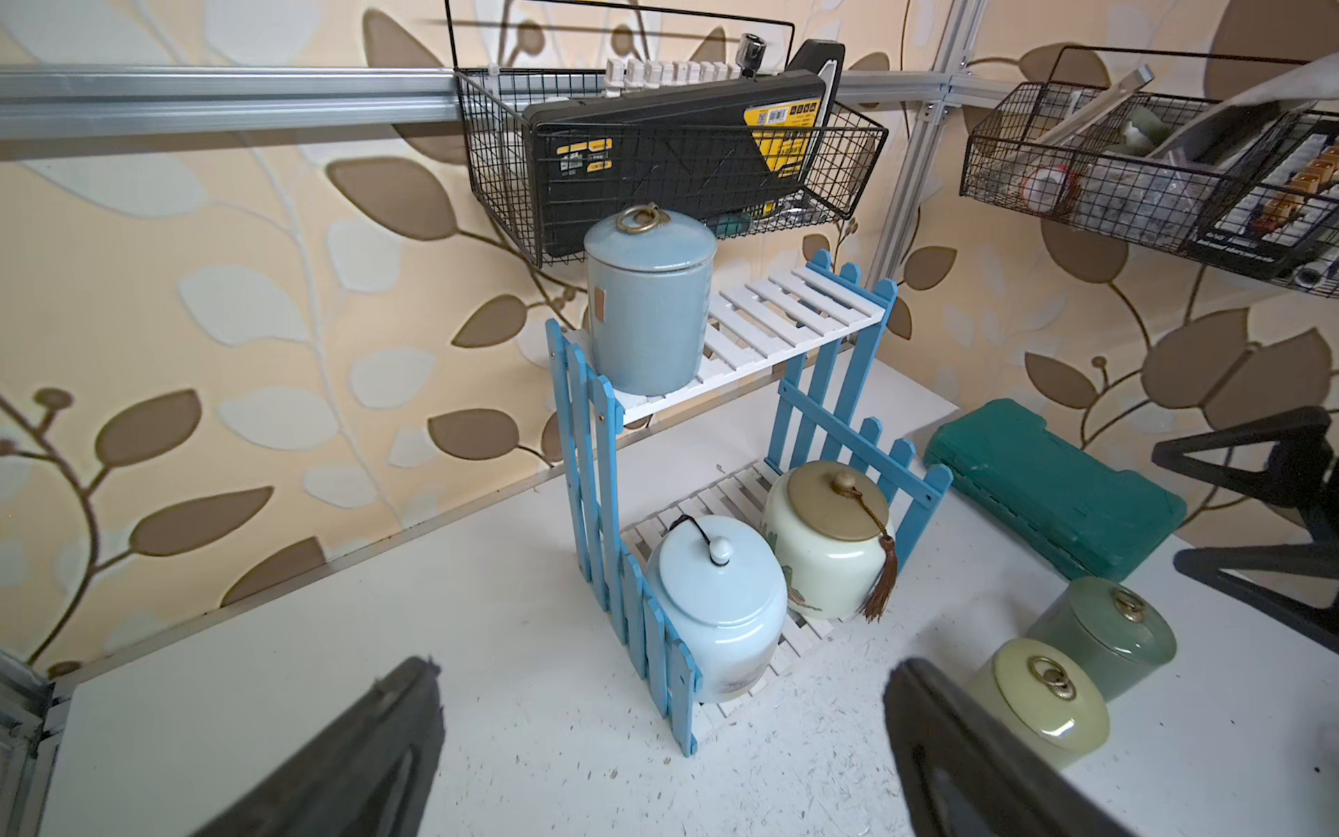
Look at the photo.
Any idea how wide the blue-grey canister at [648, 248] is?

Approximately 7.1 centimeters.

